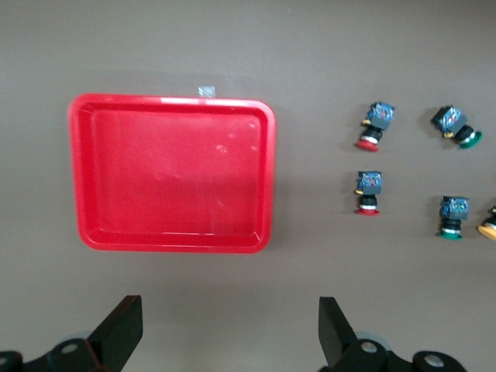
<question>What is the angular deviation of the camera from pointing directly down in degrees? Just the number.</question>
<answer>11</answer>
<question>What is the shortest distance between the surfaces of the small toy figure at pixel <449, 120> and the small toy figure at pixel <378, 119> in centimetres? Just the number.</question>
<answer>7.6</answer>
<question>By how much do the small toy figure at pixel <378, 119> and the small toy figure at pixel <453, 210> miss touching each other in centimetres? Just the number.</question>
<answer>16.8</answer>
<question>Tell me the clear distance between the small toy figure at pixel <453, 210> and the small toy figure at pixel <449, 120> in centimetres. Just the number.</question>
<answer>8.8</answer>
